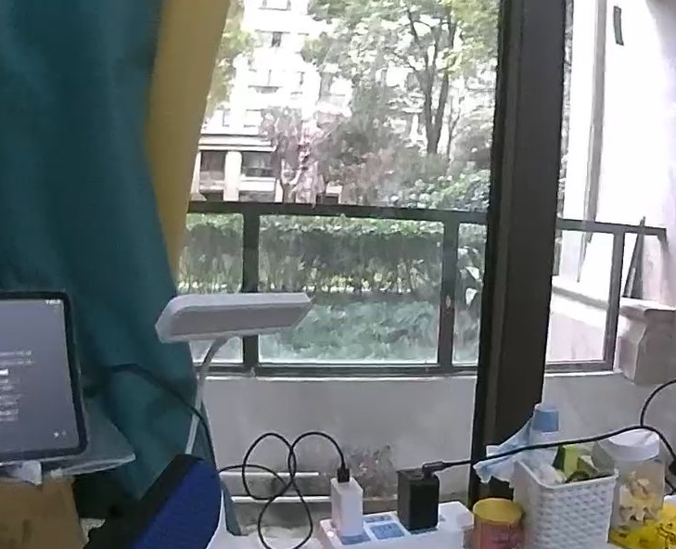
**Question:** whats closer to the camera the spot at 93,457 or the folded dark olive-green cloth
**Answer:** Can't see any folded dark olive-green cloth

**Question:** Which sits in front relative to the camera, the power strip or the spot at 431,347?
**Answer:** power strip

